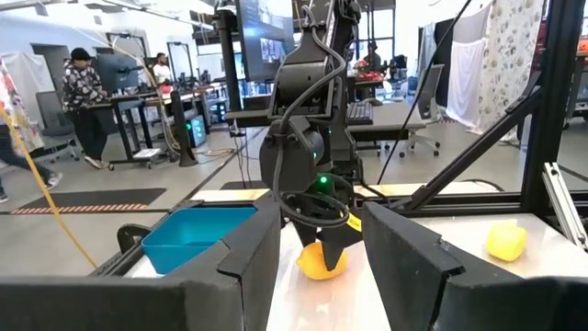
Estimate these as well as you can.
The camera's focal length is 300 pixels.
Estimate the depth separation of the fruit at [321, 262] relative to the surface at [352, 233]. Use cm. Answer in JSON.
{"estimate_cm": 8.1}
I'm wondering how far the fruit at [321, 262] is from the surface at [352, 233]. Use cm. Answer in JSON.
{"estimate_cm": 10.4}
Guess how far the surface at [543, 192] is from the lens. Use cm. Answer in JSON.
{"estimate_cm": 53.2}
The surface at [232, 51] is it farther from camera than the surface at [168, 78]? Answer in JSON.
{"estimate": false}
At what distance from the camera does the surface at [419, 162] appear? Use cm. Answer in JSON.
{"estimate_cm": 325.5}
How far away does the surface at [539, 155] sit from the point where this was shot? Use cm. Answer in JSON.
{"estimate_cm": 51.9}
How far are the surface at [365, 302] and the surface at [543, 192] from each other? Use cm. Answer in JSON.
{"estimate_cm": 40.4}
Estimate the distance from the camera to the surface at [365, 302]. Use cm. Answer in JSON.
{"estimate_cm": 39.1}
